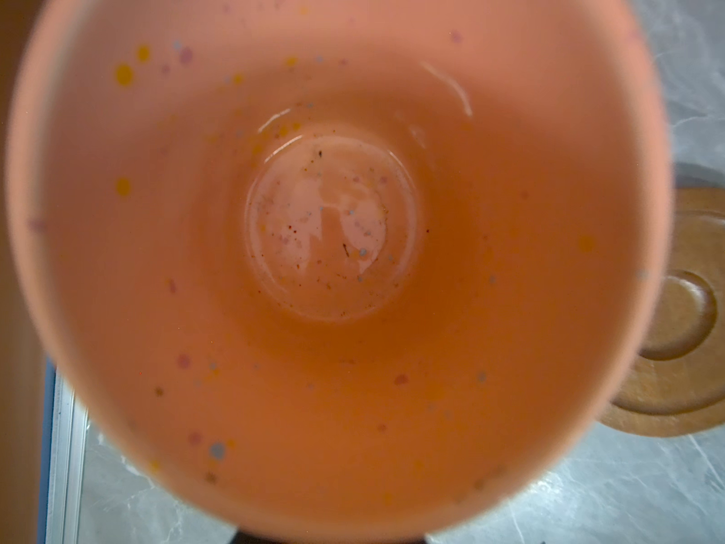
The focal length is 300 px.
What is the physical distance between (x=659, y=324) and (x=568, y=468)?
0.084m

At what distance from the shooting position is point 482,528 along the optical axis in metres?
0.188

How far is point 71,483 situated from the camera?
7.42 inches

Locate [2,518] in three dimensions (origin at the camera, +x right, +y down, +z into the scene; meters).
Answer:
(-0.273, 0.176, 0.203)

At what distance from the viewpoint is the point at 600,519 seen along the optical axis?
7.38 inches

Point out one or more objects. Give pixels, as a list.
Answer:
- peach-orange cup [326,245]

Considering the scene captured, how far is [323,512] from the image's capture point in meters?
0.056

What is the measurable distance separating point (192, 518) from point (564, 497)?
22.4cm

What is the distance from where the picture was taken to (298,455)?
0.213ft

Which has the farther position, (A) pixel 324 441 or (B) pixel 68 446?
(B) pixel 68 446

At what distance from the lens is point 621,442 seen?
179 mm

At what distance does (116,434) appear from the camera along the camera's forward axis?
4.8 cm

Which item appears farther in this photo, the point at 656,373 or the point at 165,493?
the point at 165,493

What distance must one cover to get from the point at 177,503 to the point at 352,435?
19.5 cm

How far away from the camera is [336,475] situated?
6.3cm

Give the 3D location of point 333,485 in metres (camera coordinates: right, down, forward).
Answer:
(-0.006, 0.040, 0.061)

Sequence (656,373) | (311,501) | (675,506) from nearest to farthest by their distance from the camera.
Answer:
(311,501), (656,373), (675,506)
